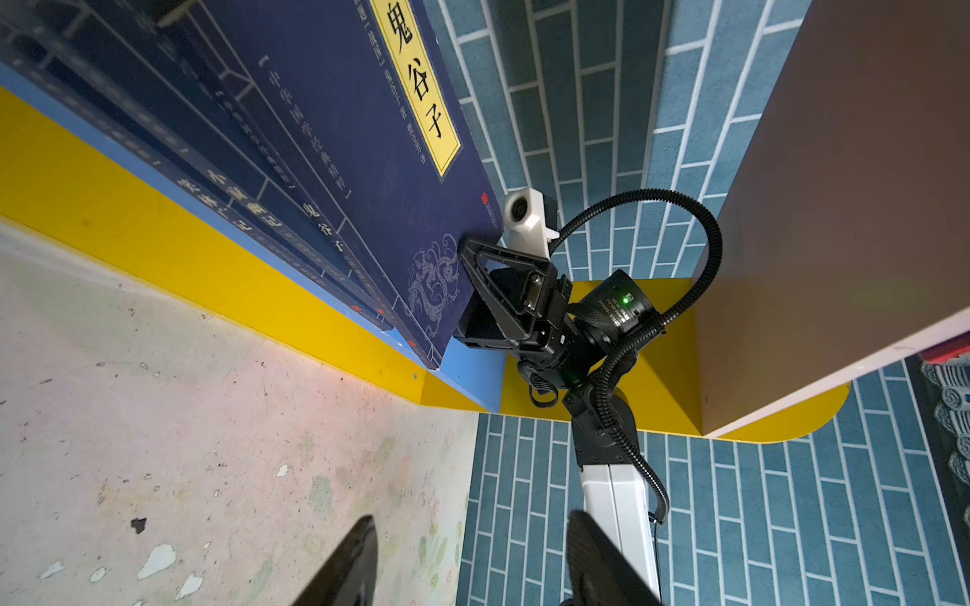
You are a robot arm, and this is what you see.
Input: For alignment with the top navy book, what lateral step should the arm take in cm? Tell me briefly.
Output: Should be 5 centimeters left.
Input: What's the along-axis gap between the gripper tips and the top navy book in cm? Tell me briefly.
Output: Approximately 10 centimeters.
Input: How much up-down offset separates the top navy book from the TCP's approach line in the tool frame in cm? Tell me briefly.
Output: Target offset 9 centimeters up.
